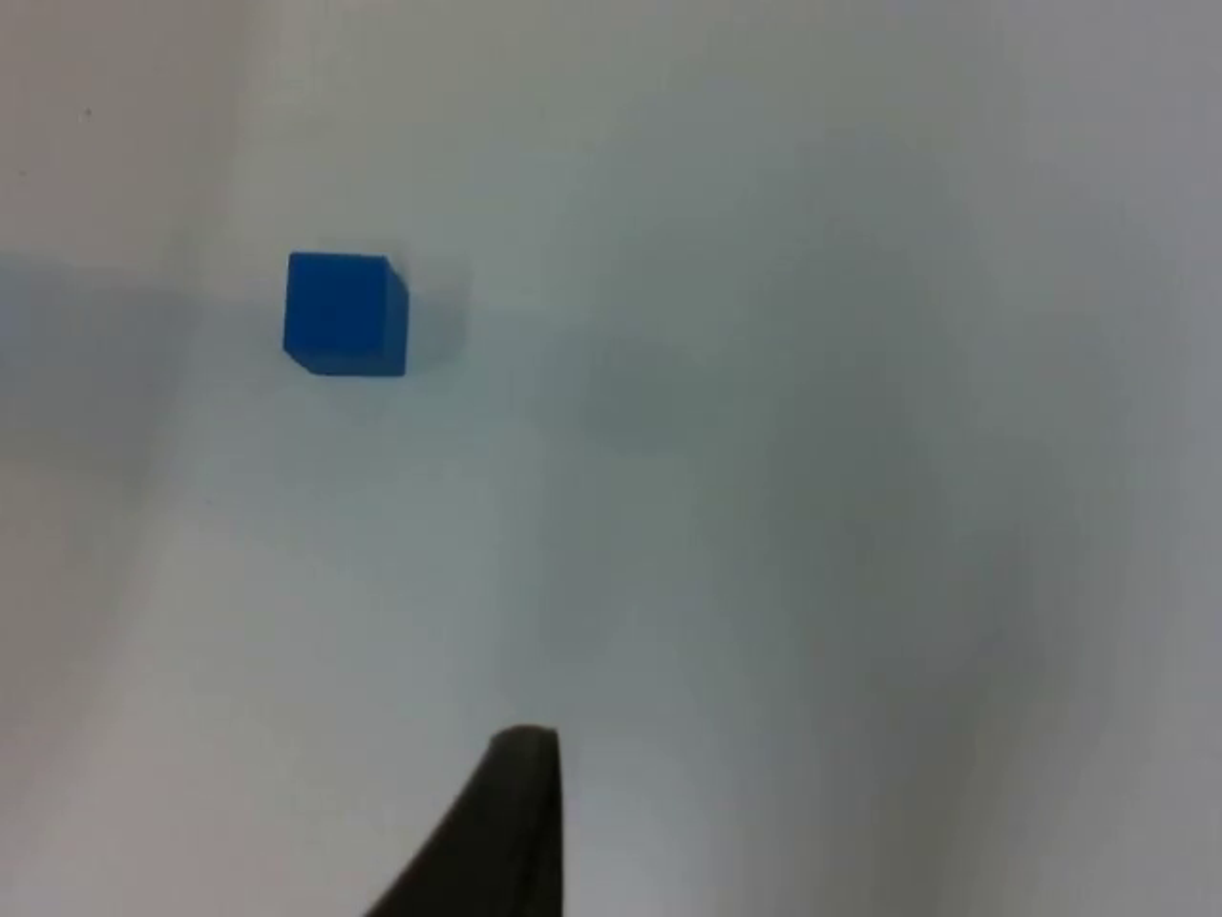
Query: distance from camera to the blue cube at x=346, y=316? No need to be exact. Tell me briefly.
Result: The blue cube at x=346, y=316 is at a depth of 35 centimetres.
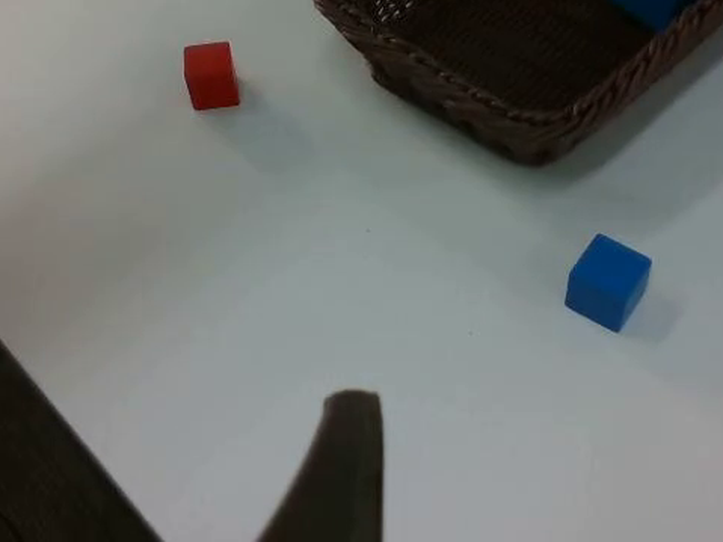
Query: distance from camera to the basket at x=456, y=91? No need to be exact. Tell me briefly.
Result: The basket at x=456, y=91 is at a depth of 49 centimetres.
